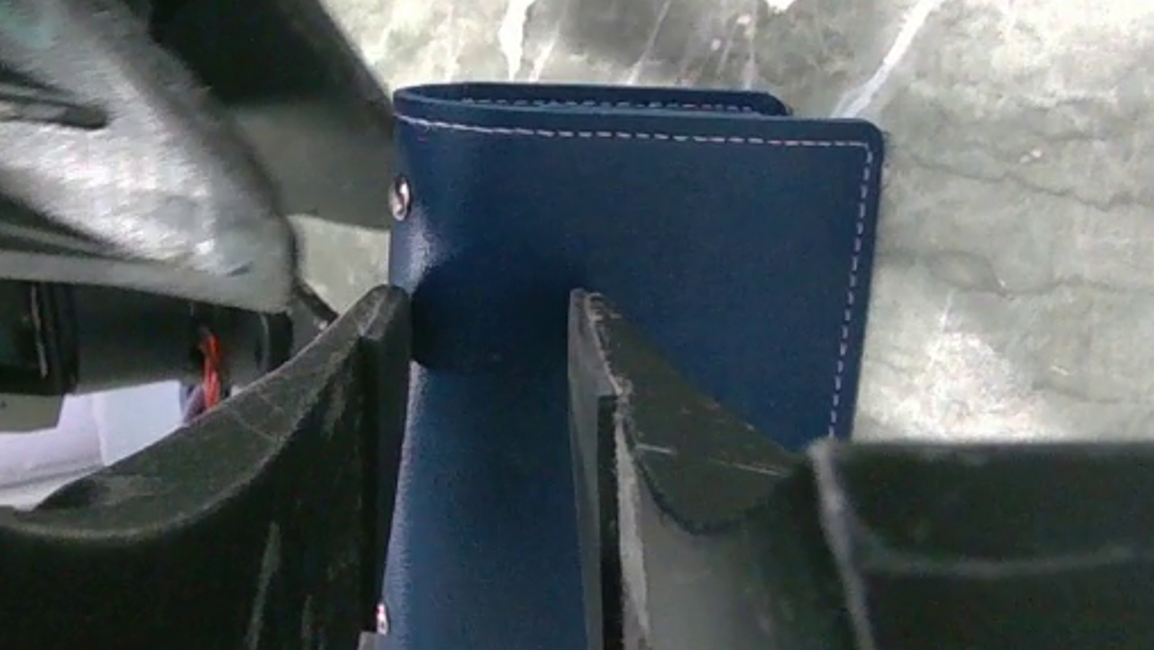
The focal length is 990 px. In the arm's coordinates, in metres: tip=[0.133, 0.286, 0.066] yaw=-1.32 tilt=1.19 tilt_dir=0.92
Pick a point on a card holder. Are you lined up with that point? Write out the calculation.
Card holder: pixel (675, 198)
Going straight down, the gripper lands at: (491, 316)
Gap right in the picture ≈ 0.017 m
Gap up in the picture ≈ 0.018 m
Picture right, in the arm's axes = (cos(yaw), sin(yaw)) = (cos(-1.32), sin(-1.32)) = (0.248, -0.969)
Picture up, in the arm's axes = (-sin(yaw), cos(yaw)) = (0.969, 0.248)
Move = gap right * picture right + gap up * picture up = 0.017 * (0.248, -0.969) + 0.018 * (0.969, 0.248) = (0.022, -0.012) m
Goal = tip + move = (0.133, 0.286) + (0.022, -0.012) = (0.155, 0.274) m
Length of the move = sqrt(0.022^2 + (-0.012)^2) = 0.025 m
Lined up (within 0.02 m)? 0.025 >= 0.02, so no
